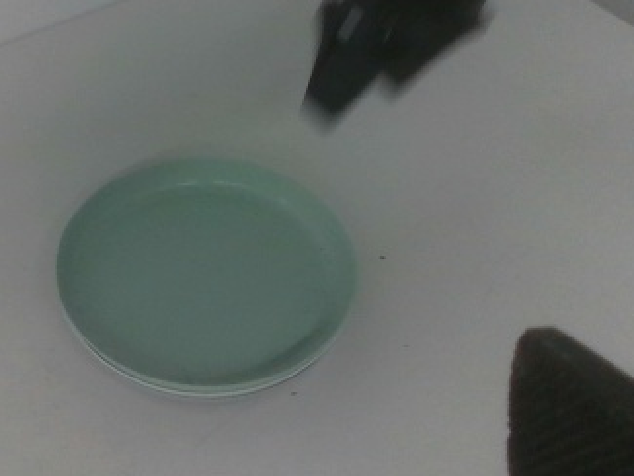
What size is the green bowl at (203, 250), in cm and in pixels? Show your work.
True size ~ 18.6 cm
Edge pixels: (57, 277), (354, 277)
Size in pixels = 354 - 57 = 297 px
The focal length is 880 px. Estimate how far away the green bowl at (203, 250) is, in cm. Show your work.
Depth = focal length * true size / size in pixels = 880 * 18.6 / 297 = 55.1 cm
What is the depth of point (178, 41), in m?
0.738
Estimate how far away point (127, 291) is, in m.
0.557
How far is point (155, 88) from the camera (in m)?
0.696
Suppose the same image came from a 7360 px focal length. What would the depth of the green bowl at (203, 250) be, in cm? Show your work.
Depth = focal length * true size / size in pixels = 7360 * 18.6 / 297 = 460.9 cm
